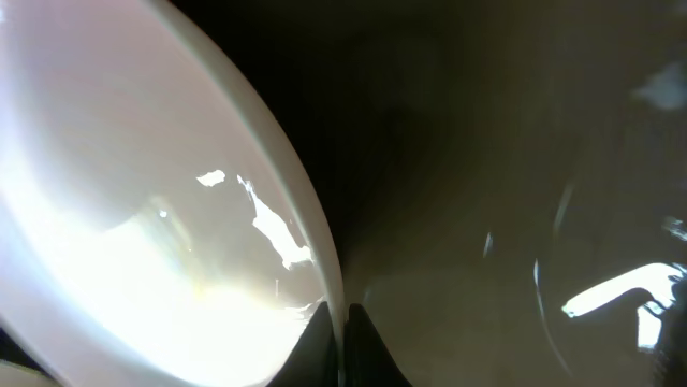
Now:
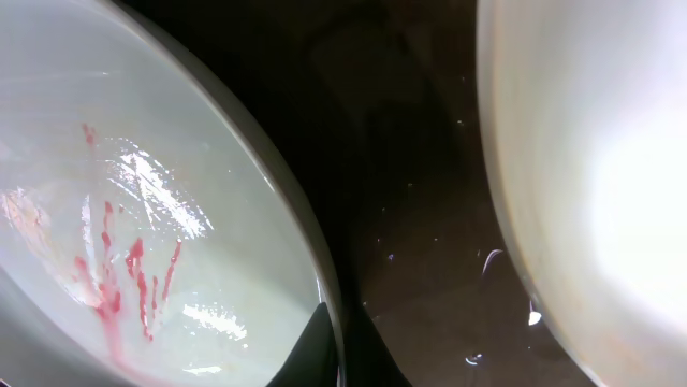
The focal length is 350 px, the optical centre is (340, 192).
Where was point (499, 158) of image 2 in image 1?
out of view
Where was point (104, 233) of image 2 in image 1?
out of view
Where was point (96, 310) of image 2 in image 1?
out of view
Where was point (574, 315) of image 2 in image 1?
out of view
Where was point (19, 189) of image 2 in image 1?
out of view
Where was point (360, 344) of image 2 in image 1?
on the gripper
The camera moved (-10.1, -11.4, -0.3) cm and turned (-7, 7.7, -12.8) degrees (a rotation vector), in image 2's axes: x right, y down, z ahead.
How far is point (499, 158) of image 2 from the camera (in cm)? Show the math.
Match in image 1: out of view, so can't triangulate
Depth by eye ≈ 7.0 cm
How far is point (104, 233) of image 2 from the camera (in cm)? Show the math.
Match in image 1: out of view, so can't triangulate
Depth by eye ≈ 11.5 cm
